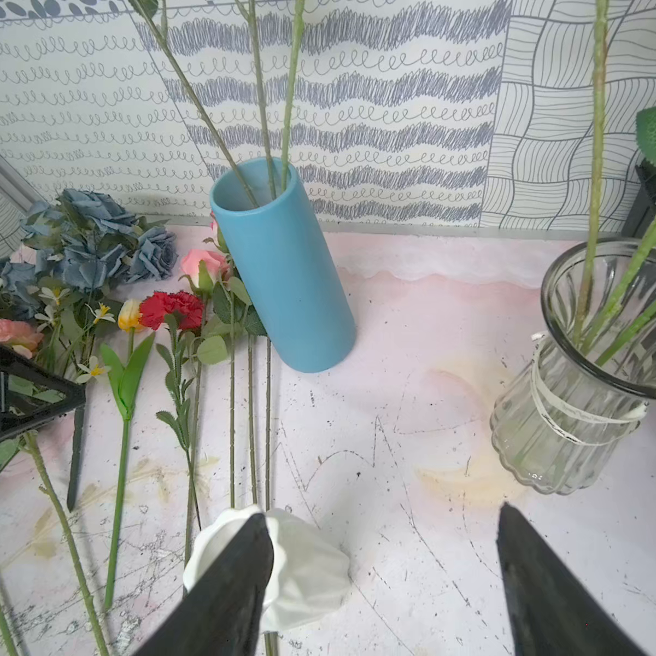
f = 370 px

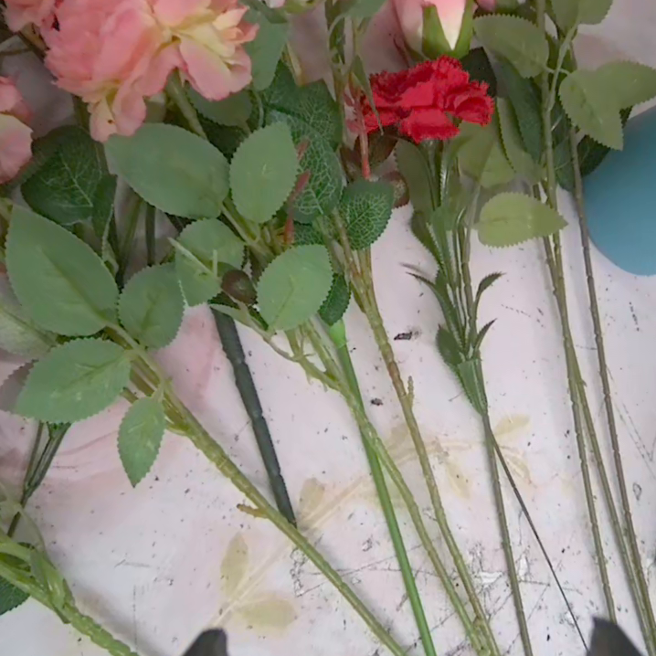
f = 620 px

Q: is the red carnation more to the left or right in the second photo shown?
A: right
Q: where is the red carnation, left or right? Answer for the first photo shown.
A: left
